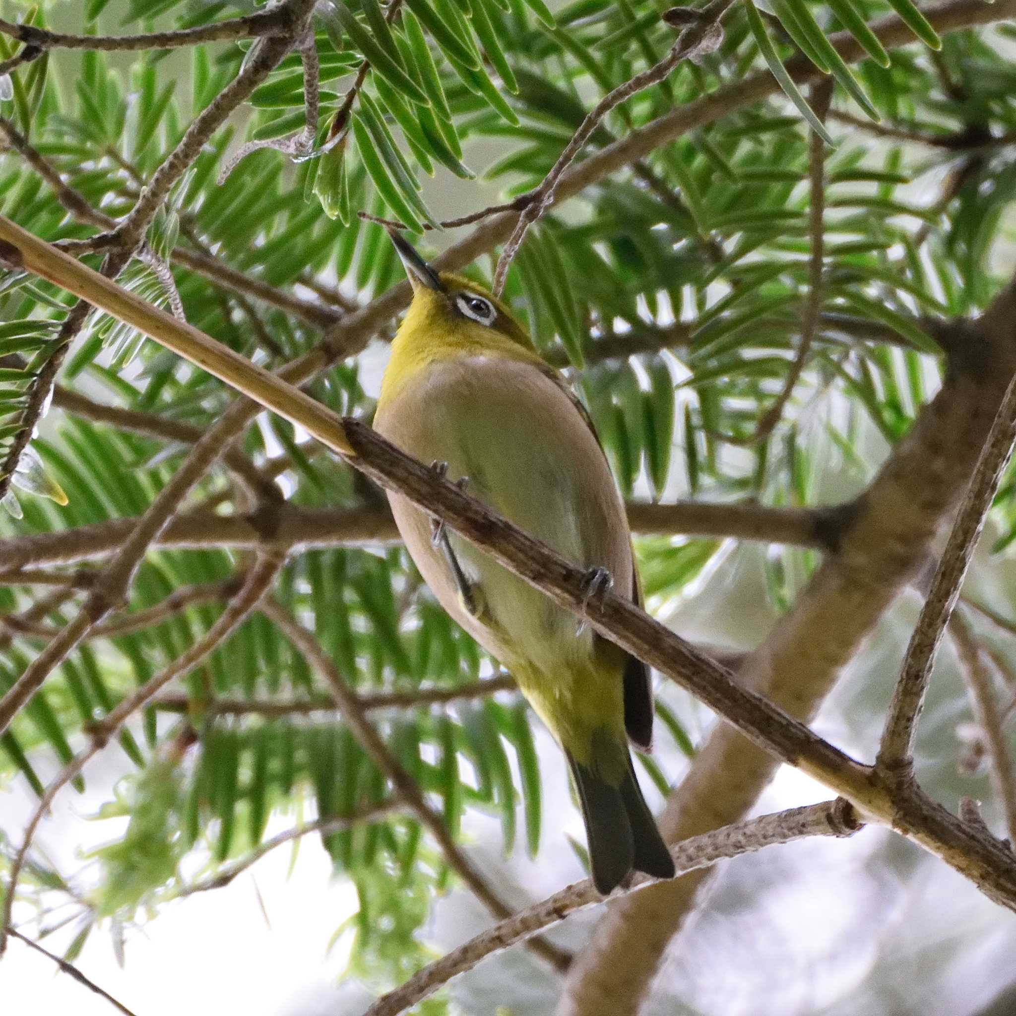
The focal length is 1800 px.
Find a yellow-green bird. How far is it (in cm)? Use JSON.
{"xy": [557, 502], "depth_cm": 28.3}
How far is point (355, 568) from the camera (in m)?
0.321
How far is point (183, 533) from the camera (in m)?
0.270
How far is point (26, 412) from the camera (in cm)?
20.8
